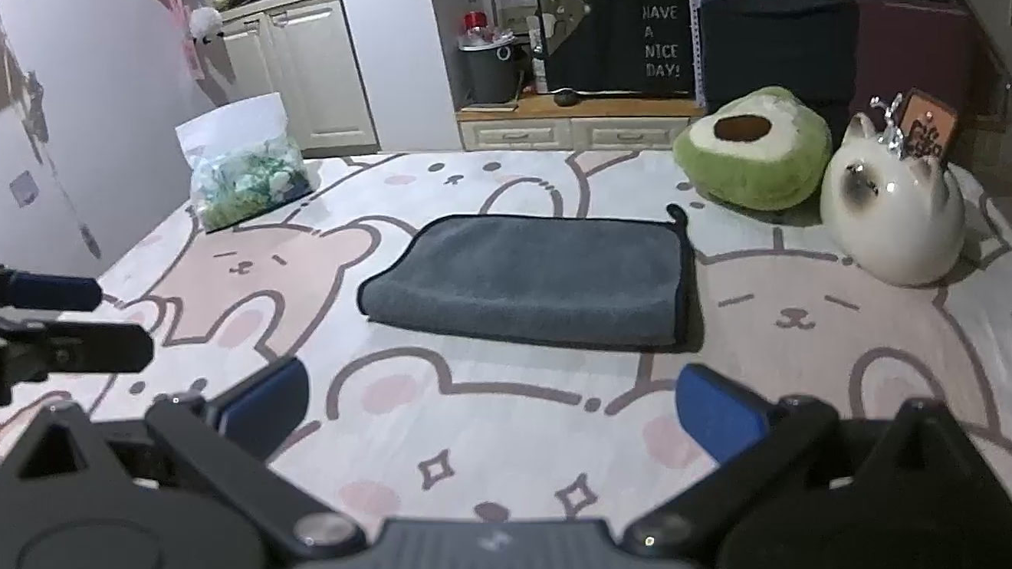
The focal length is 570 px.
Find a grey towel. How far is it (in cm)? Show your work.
Location: (522, 279)
Edge pixels: (358, 292), (694, 275)
Size in pixels = √((694 − 358)² + (292 − 275)²) = 336 px
Real size ≈ 31.1 cm
Depth = focal length × real size / size in pixels = 570 × 31.1 / 336 = 52.8 cm
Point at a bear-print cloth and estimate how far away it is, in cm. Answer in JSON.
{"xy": [419, 424], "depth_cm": 42.2}
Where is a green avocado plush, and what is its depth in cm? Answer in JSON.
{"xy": [760, 154], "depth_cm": 52.9}
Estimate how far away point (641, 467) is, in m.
0.355
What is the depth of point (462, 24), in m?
2.441
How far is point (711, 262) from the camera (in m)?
0.525
